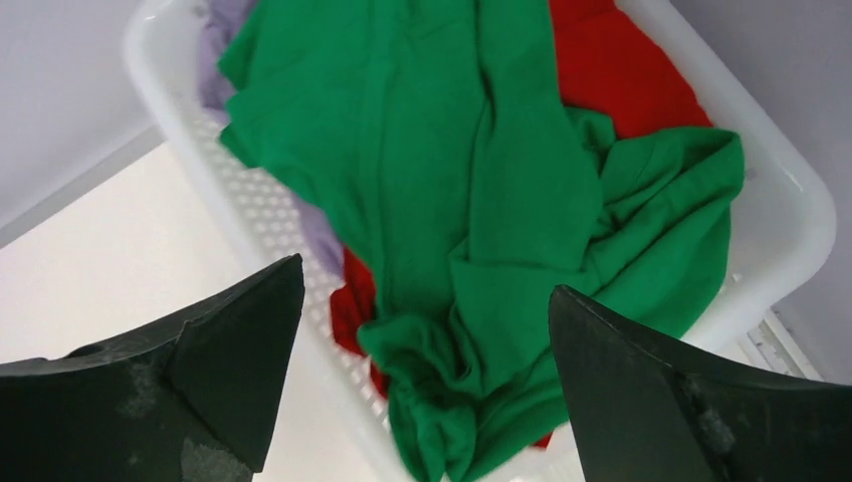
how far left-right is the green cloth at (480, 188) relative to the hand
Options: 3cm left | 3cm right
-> 3cm right
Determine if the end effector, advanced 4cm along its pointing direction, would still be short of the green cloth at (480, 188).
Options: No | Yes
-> Yes
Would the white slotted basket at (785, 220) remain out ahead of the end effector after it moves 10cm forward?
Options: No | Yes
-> No
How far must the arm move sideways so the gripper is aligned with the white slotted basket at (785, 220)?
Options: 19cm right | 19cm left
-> 19cm right
